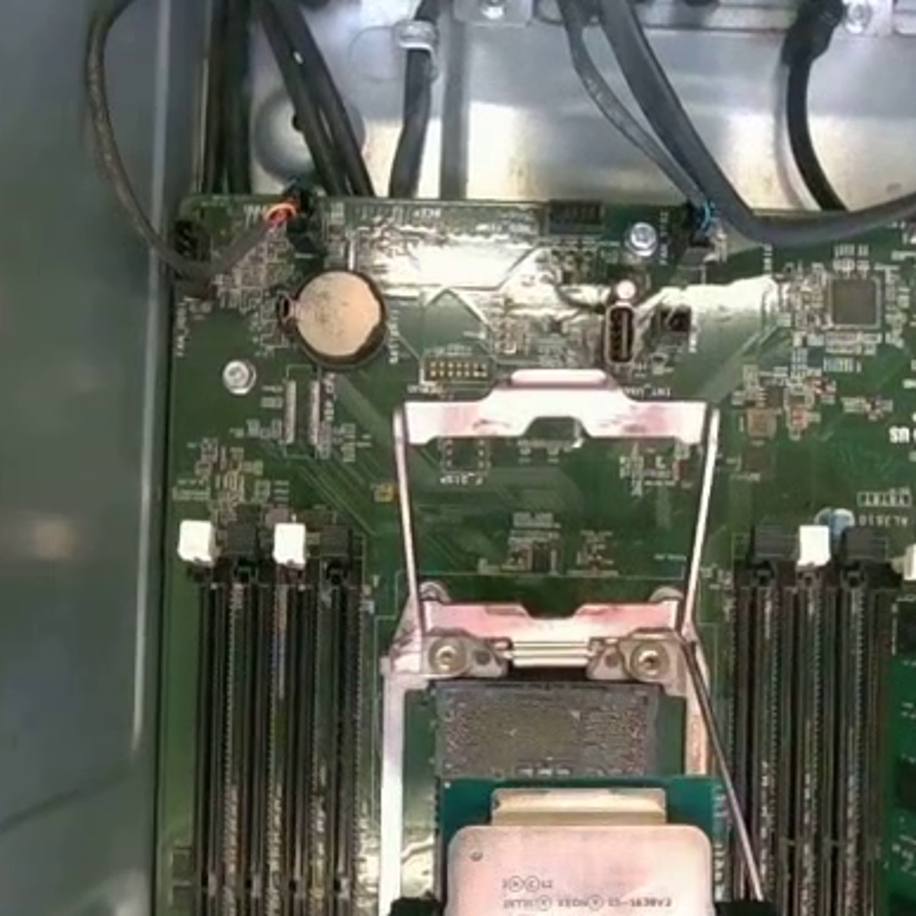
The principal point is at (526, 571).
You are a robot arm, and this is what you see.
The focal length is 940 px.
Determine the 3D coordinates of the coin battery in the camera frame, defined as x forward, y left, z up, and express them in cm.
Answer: (21.6, 4.3, 5.9)
